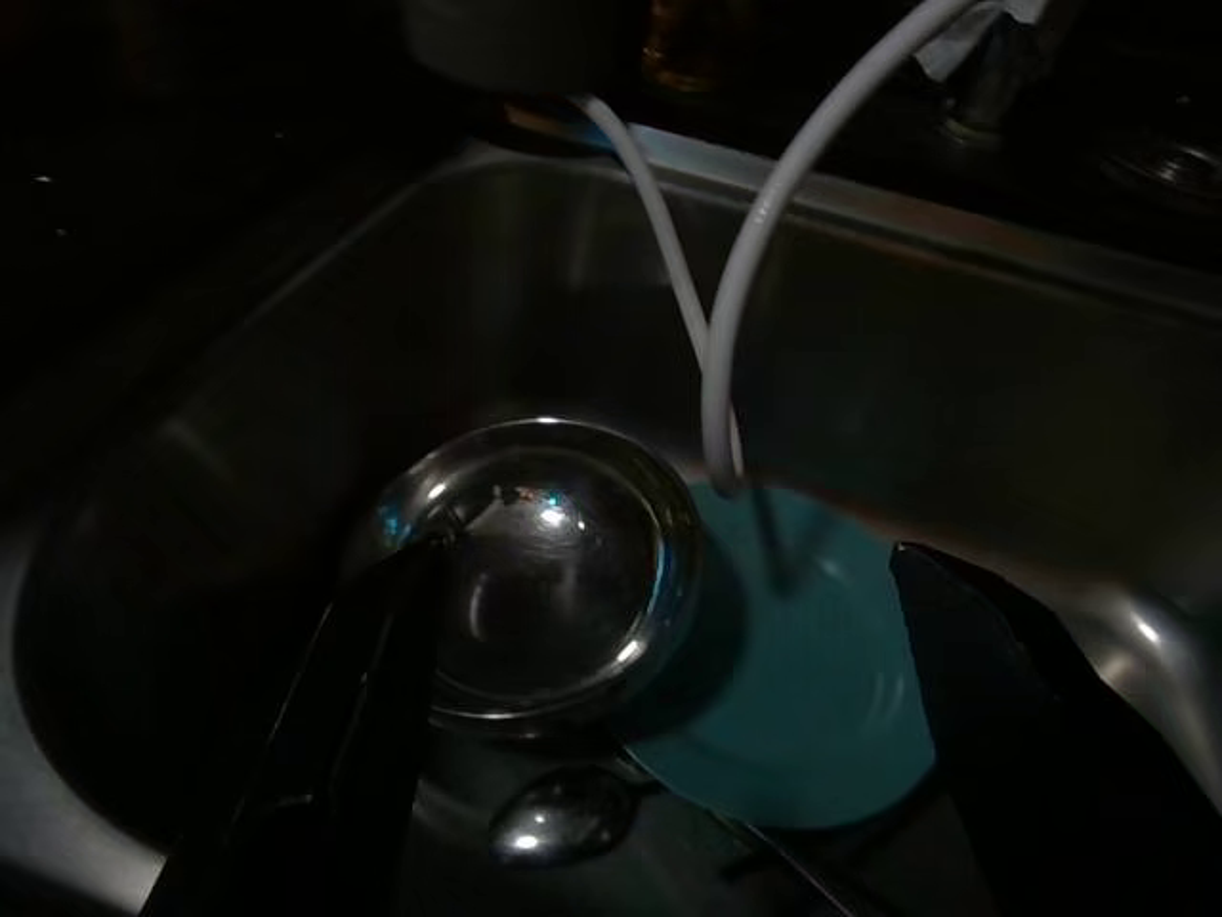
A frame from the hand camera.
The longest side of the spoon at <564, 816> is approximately 74 millimetres.
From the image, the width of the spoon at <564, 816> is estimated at 43 millimetres.
